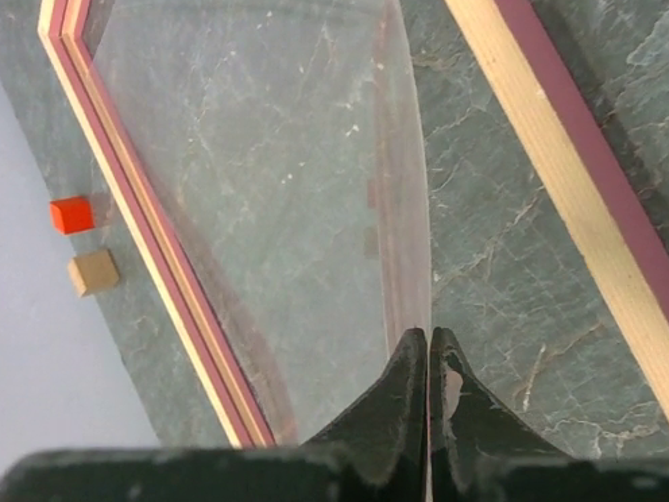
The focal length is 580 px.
Q1. How far is the surface at column 263, row 80 from where the picture was taken?
A. 306 millimeters
B. 549 millimeters
C. 171 millimeters
A1. A

Q2. Is the distance from the camera to the surface at column 590, row 481 smaller than the distance from the camera to the surface at column 126, row 92?
A. Yes
B. No
A2. A

Q3. Find which of the surface at column 73, row 73 and the surface at column 607, row 204 lies farther from the camera.
A. the surface at column 73, row 73
B. the surface at column 607, row 204
A3. A

Q4. what depth is the surface at column 372, row 108 at
A. 139 millimeters
B. 77 millimeters
C. 449 millimeters
D. 250 millimeters
A4. D

Q5. At what distance from the camera does the surface at column 381, row 284 appear?
A. 277 millimeters
B. 149 millimeters
C. 516 millimeters
D. 80 millimeters
A5. A

